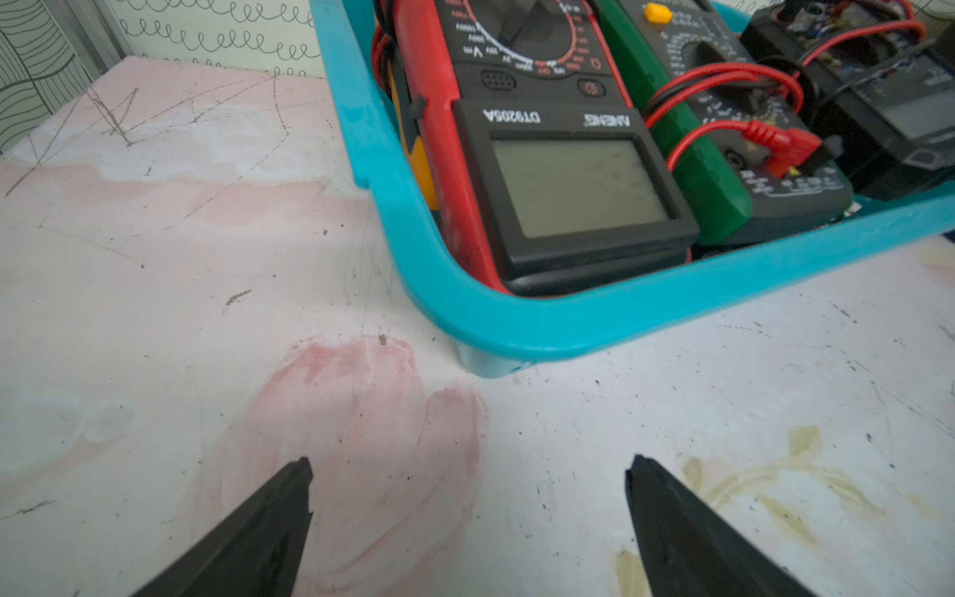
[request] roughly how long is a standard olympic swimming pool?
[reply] an olympic swimming pool is 50 metres long.
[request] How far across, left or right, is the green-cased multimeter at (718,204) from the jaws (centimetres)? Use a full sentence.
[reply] The lateral move that lines the hand up with the green-cased multimeter at (718,204) is 9.0 centimetres right.
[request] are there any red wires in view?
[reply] yes, there are
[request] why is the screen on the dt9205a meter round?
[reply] it's actually rectangular
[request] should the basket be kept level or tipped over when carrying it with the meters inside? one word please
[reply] level
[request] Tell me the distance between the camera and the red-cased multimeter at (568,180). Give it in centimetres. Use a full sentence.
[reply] The distance between the lens and the red-cased multimeter at (568,180) is 10.8 centimetres.
